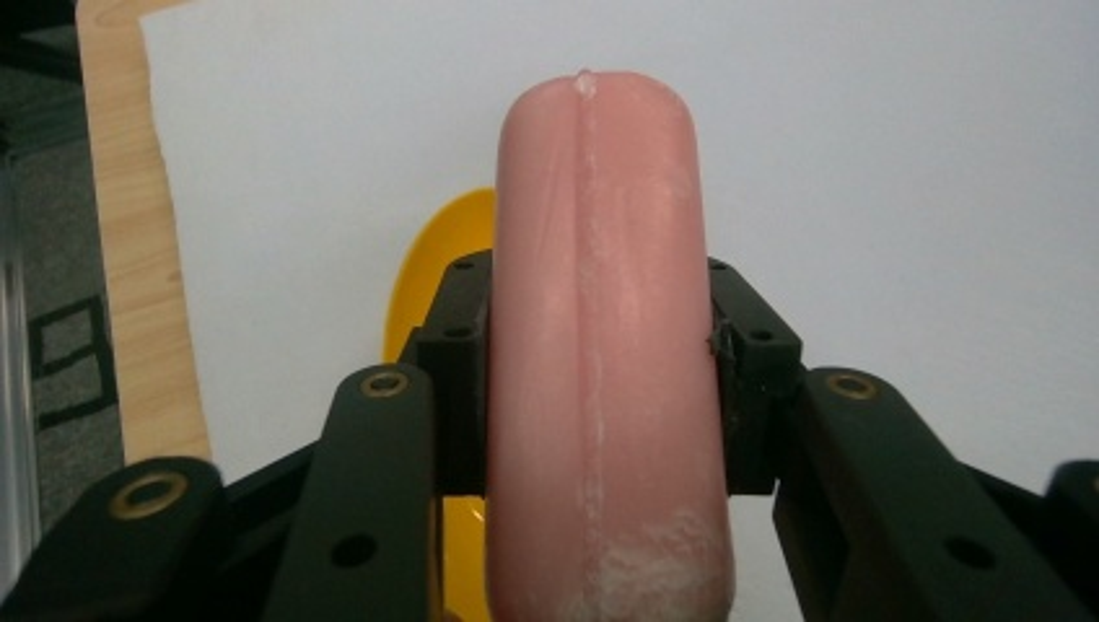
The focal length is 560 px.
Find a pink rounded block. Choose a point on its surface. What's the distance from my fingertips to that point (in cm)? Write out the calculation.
Where the fingertips would meet: at (574, 286), depth ≈ 10.8 cm
Pink rounded block: at (607, 511), depth ≈ 7.4 cm
Ahead = object depth - fingertip depth = 7.4 - 10.8 = -3.4 cm
Right of the fingertips ≈ 0.3 cm
Down from the fingertips ≈ 3.1 cm
Total distance = √(ahead² + right² + down²) = √((-3.4)² + 0.3² + 3.1²) = 4.6 cm
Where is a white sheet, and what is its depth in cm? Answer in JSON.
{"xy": [898, 120], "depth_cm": 24.1}
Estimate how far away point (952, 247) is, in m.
0.220
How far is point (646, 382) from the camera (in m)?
0.079
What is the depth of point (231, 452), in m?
0.199
